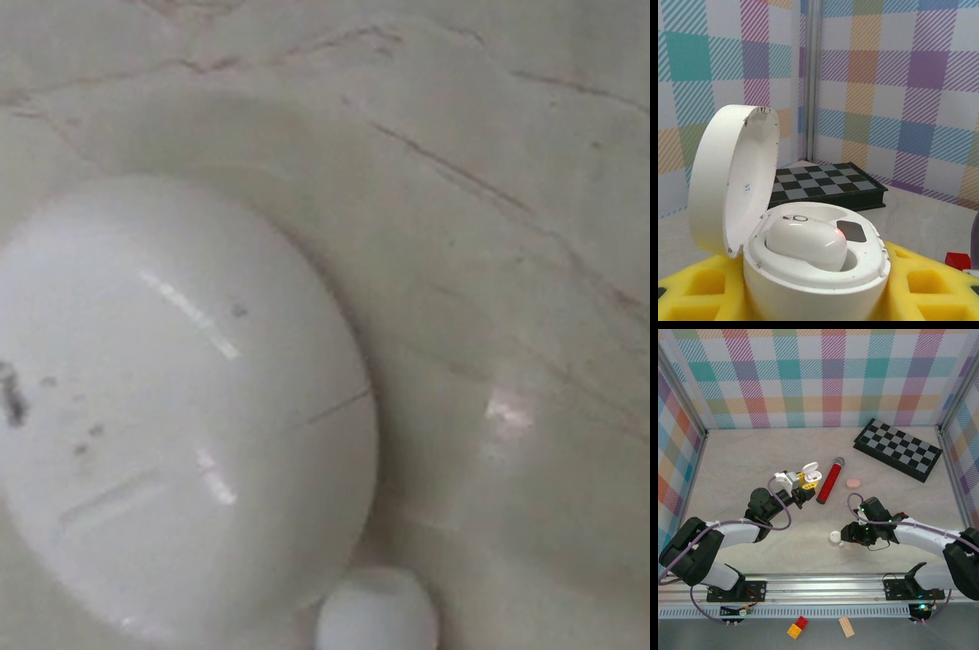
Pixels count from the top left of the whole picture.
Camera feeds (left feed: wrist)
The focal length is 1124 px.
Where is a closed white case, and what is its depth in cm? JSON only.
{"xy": [174, 400], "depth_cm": 10.0}
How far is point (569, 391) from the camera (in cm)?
9.8
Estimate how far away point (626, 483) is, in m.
0.097
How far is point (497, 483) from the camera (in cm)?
10.6
